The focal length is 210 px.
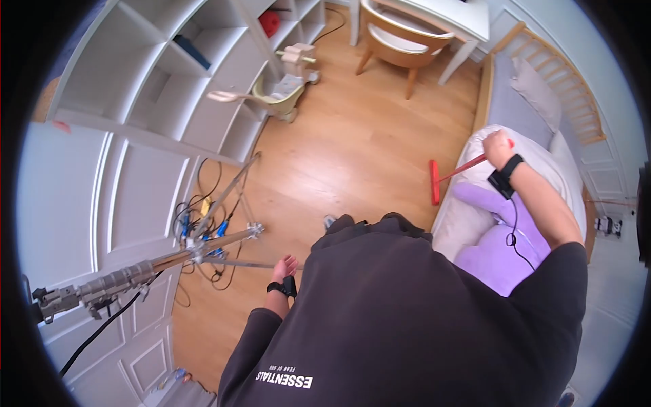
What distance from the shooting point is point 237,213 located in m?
1.416

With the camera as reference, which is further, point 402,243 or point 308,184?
point 308,184

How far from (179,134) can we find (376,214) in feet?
4.240

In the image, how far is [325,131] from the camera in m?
1.473

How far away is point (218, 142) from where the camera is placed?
1038mm

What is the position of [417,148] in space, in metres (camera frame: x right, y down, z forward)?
(0.627, -0.506, 1.471)

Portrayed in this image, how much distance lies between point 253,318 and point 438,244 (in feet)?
3.681

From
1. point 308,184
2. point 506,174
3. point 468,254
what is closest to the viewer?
point 506,174

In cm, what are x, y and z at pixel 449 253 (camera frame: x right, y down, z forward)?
(67.1, 23.4, 109.7)

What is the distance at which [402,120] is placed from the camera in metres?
1.486

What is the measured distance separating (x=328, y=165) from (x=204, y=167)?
1.037 metres

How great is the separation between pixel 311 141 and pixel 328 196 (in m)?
0.442

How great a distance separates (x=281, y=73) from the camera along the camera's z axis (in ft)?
4.077

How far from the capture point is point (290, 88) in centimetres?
122.1

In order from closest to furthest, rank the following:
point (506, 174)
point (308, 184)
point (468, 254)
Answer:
point (506, 174)
point (468, 254)
point (308, 184)

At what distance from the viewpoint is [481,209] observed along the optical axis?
103.2 cm

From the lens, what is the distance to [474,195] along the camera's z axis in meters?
0.980

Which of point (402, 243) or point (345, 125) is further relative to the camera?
point (345, 125)

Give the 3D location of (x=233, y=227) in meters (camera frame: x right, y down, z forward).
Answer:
(-0.780, 0.101, 1.455)

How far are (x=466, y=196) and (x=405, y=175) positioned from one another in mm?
540

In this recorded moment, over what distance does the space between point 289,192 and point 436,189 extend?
3.357 feet

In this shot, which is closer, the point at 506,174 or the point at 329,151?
the point at 506,174

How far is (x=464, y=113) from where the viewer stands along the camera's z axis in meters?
1.288
